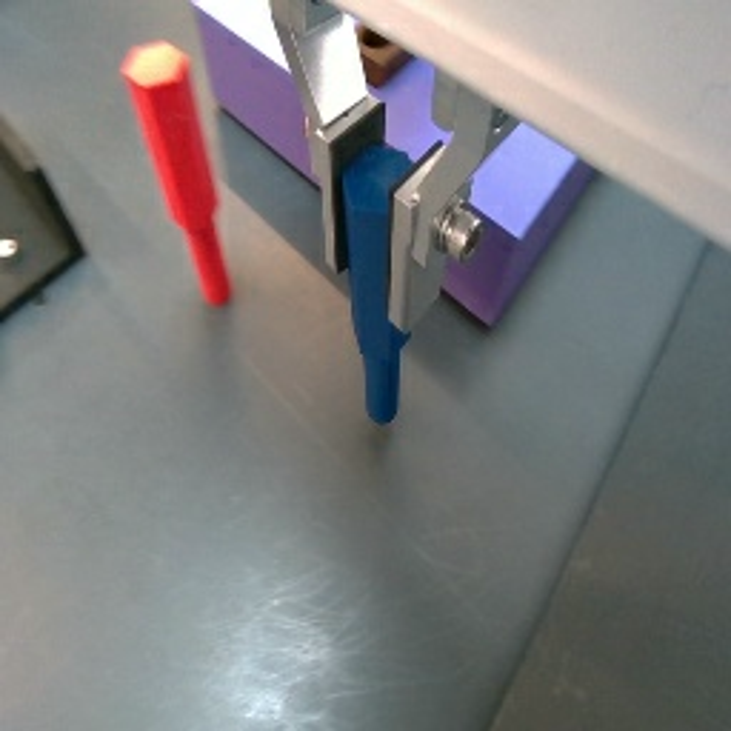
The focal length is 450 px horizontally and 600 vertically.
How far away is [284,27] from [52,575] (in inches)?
7.27

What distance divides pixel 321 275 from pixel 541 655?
17.4cm

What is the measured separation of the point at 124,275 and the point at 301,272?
10.1cm

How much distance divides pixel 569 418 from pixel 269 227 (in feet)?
0.606

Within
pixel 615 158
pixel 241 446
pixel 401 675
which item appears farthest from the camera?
pixel 241 446

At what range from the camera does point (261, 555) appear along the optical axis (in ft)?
0.623

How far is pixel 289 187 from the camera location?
0.930 ft

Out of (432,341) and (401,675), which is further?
(432,341)

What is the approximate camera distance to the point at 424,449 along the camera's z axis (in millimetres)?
211

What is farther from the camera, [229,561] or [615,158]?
[229,561]

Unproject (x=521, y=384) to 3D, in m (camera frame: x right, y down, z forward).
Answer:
(0.083, 0.007, 0.226)

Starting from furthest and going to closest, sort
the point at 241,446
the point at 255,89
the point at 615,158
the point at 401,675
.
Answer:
the point at 255,89, the point at 241,446, the point at 401,675, the point at 615,158

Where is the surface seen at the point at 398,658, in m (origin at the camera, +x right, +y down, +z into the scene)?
(0.016, 0.087, 0.174)

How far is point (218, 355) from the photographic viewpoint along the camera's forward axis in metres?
0.231

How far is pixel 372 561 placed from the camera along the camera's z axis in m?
0.190

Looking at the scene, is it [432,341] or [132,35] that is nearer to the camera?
[432,341]

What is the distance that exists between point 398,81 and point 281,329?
0.119 m

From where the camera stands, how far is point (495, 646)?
0.176m

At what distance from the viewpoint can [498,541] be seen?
19.4 cm

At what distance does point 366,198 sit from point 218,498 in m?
0.126

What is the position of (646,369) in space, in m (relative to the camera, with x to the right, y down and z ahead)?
(0.152, 0.002, 0.231)

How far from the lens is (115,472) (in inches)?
8.03

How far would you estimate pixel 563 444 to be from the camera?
0.213 metres
